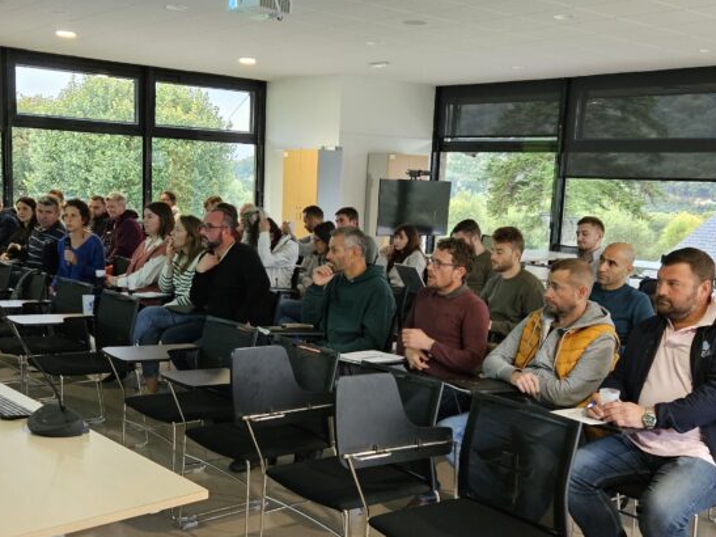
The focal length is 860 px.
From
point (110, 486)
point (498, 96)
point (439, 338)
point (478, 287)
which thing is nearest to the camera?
point (110, 486)

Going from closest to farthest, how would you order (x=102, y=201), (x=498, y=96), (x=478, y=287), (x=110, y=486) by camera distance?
(x=110, y=486), (x=478, y=287), (x=102, y=201), (x=498, y=96)

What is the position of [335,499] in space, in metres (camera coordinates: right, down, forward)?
(-0.08, 0.85, 3.11)

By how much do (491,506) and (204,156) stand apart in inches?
416

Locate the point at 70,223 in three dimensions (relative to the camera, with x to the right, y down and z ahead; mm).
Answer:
(-2383, -368, 7084)

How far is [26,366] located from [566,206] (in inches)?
308

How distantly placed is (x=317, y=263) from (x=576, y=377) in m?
4.09

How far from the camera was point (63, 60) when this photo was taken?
11.4 m

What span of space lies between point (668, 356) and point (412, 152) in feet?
33.1

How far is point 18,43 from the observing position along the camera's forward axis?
10515 mm

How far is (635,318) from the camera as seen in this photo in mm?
4994

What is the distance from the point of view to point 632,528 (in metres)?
4.23

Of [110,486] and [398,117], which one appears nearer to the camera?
[110,486]

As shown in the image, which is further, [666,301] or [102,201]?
[102,201]

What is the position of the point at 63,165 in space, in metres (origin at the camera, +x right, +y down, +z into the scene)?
(-3.95, -1.37, 11.54)

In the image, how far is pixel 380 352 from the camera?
4348mm

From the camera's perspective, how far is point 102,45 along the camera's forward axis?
1034 cm

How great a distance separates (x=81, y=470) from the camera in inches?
93.8

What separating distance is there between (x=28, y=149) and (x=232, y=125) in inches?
126

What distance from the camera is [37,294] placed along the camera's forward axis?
6.23 meters

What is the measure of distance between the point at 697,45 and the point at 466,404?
20.5 ft

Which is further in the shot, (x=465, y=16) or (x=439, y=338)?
(x=465, y=16)

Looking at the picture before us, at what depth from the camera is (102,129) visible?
1179cm
